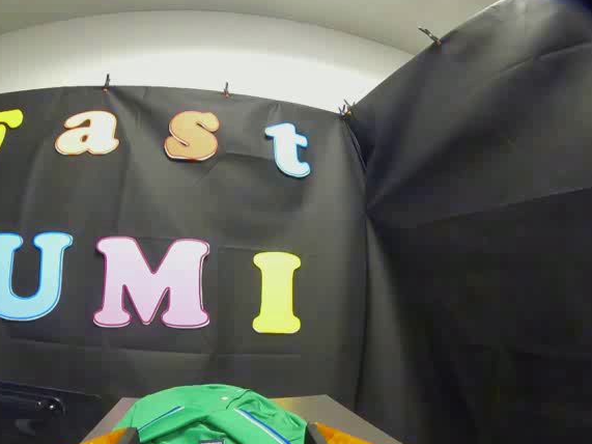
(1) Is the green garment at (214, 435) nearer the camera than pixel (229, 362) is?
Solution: yep
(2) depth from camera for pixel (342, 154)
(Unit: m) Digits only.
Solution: 1.401
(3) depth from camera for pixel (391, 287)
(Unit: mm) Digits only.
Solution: 1109
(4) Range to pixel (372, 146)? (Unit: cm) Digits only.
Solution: 132.8
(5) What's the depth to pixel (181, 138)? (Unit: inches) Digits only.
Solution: 46.7
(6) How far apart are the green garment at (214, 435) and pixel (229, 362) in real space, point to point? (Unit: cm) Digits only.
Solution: 71.6
